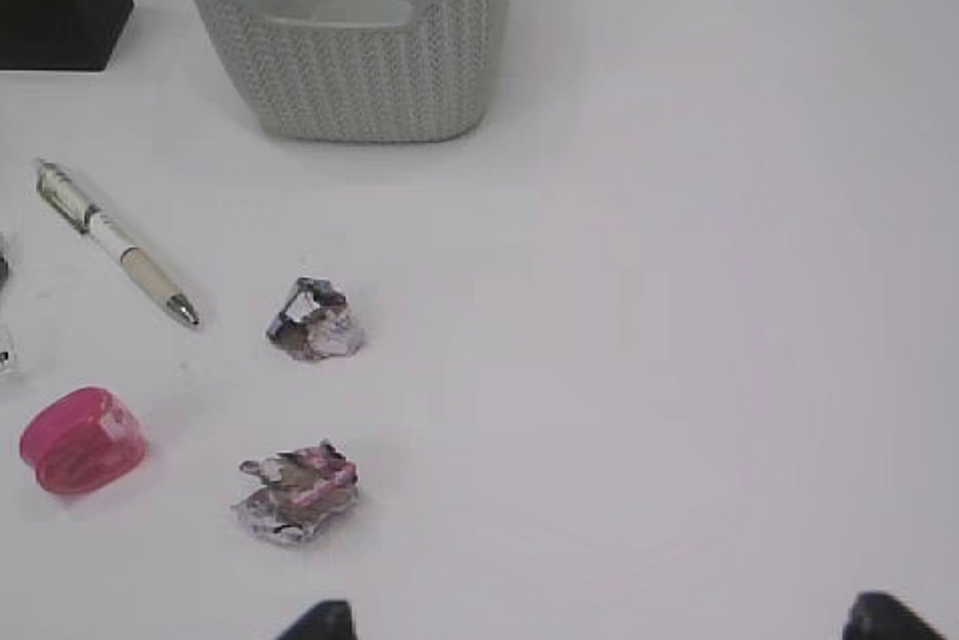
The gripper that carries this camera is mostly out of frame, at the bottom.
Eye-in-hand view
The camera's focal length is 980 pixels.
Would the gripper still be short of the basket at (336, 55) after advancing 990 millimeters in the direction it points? nope
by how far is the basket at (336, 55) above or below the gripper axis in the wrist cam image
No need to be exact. Jog 35 millimeters up.
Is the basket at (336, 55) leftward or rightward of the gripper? Left!
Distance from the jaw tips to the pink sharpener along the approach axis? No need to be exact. Approximately 238 millimeters.
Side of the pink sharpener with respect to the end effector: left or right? It's left for the pink sharpener.
